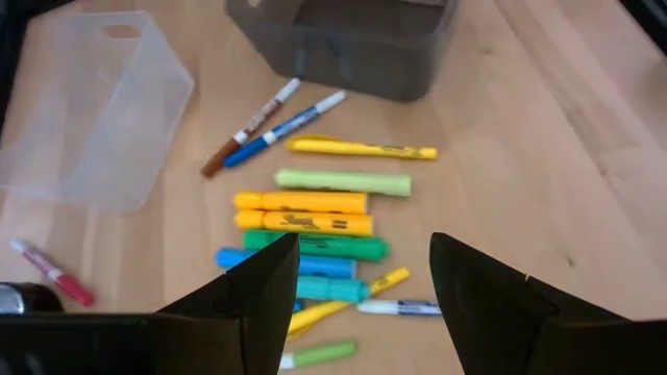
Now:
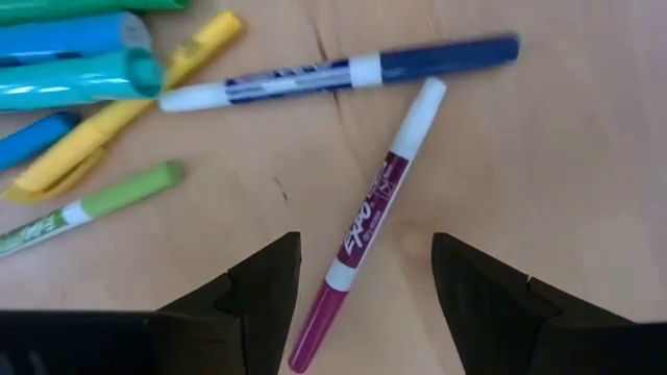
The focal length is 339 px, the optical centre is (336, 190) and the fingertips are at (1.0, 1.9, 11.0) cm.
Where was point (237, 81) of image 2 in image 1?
[404, 303]
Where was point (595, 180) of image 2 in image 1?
out of view
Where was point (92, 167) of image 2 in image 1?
[301, 334]
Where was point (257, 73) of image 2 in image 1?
[414, 300]
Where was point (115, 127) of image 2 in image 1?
[325, 313]
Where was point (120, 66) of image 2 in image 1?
[353, 286]
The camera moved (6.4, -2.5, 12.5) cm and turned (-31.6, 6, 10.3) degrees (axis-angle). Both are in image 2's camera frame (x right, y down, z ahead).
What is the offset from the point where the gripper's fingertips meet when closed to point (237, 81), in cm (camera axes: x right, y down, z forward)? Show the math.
In image 1: (404, 303)
Lens distortion: small
Corrected for the turn = (404, 303) rotated by (31.6, -6, -10.3) degrees = (368, 101)
Disparity in x = 368 − 237 = 131 px
Pixels from centre = 368 − 336 = 32 px
Depth = (focal length × move right − pixels from centre × move ahead) / disparity = (339 × 6.4 − 32 × 12.5) / 131 = (2169.6 − 400) / 131 = 1769.6 / 131 = 13.5 cm
Right of the camera = (x − centre x) × depth / focal length = (237 − 336) × 13.5 / 339 = -3.9 cm
Down from the camera = (y − centre y) × depth / focal length = (81 − 190) × 13.5 / 339 = -4.3 cm
Offset = (right, down, depth) − fingertips = (-3.9, -4.3, 13.5) − (1.0, 1.9, 11.0) = (-4.9, -6.2, 2.5) cm
Would the fingertips close on that exact spot? no
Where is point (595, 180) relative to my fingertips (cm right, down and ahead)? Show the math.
In image 1: out of view, so can't triangulate
Depth ≈ 12.5 cm
Right of the camera ≈ 9.7 cm
Down from the camera ≈ -0.4 cm
Offset = (right, down, depth) − fingertips = (9.7, -0.4, 12.5) − (1.0, 1.9, 11.0) = (8.7, -2.3, 1.5) cm
Would the fingertips close on that exact spot? no
